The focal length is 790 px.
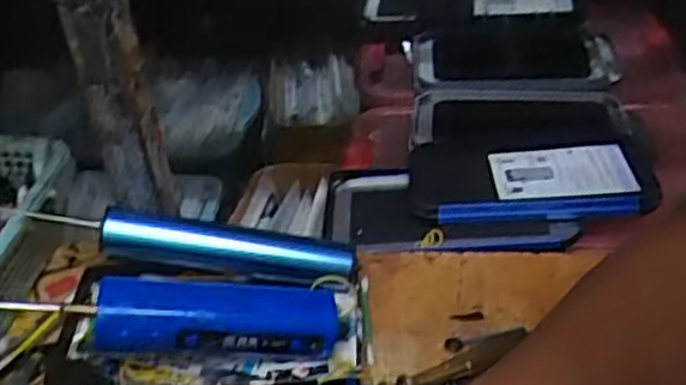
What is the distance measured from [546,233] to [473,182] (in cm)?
9.2

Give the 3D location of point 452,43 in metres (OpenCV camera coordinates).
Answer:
(0.100, -0.135, 0.713)

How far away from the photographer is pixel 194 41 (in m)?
0.841

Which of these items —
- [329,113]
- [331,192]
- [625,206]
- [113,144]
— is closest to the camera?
[113,144]

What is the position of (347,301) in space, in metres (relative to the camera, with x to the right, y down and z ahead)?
(0.003, 0.068, 0.490)

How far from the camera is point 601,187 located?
54.2 centimetres

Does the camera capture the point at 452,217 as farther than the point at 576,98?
No

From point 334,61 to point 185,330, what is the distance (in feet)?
1.654

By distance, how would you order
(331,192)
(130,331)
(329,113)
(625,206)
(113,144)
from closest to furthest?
1. (130,331)
2. (113,144)
3. (625,206)
4. (331,192)
5. (329,113)

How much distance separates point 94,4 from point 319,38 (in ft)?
1.550

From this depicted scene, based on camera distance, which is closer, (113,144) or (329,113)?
(113,144)

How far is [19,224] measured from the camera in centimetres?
46.2

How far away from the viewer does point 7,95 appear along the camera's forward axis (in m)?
0.860

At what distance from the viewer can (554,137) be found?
24.01 inches

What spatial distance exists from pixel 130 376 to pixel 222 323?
0.232 feet

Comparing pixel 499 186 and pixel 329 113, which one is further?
pixel 329 113

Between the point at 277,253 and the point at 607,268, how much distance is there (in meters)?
0.192

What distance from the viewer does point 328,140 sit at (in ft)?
2.460

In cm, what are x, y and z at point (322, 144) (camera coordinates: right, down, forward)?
(-2.0, -4.6, 75.3)

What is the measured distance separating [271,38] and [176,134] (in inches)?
6.17

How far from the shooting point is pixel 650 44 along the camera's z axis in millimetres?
742

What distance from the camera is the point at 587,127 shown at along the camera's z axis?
61.8 centimetres

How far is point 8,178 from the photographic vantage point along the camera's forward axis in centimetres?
53.1
